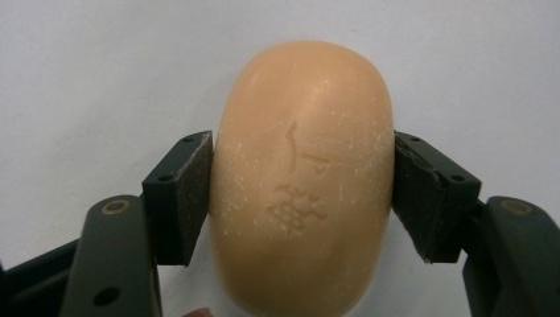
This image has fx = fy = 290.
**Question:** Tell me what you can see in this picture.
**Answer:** I see a smooth, tan, oval bar of soap with faint marks pressed into its face, sitting between my two black gripper jaws against a plain whitish background.

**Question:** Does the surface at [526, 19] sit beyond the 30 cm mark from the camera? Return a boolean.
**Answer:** False

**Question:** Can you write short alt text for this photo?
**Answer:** A rounded tan bar of soap between two black gripper jaws above a pale surface.

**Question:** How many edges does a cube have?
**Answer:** A cube has 12 edges.

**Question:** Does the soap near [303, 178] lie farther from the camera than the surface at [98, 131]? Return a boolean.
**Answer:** False

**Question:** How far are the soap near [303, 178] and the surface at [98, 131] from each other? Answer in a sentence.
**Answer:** The estimated distance from the surface at [98, 131] to the soap near [303, 178] is 9.1 cm.

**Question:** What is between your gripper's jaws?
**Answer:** A tan bar of soap.

